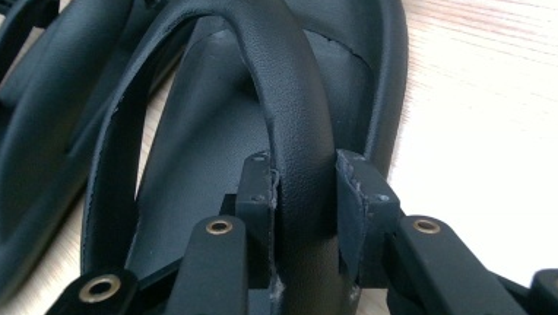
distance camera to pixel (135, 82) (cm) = 15.5
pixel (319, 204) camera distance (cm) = 9.0
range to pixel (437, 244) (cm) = 6.4
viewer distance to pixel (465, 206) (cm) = 12.0
